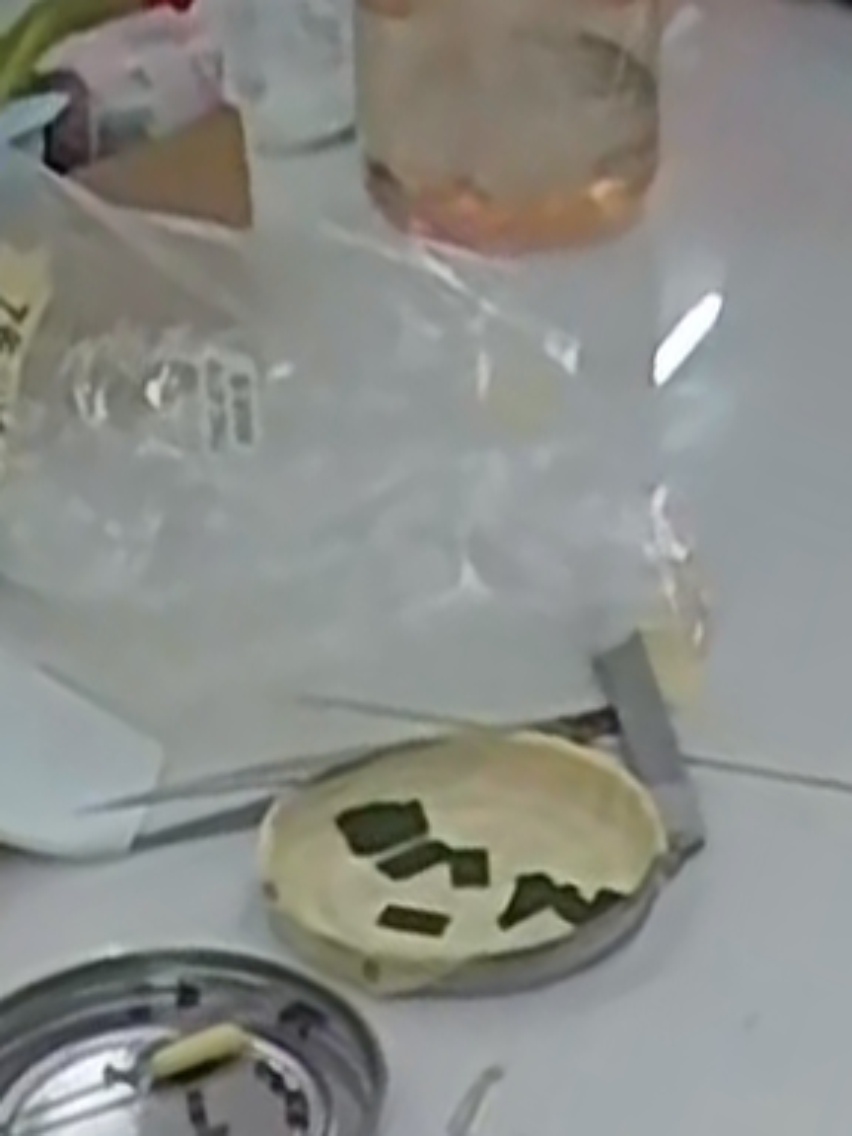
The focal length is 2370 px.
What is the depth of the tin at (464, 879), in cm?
47.8
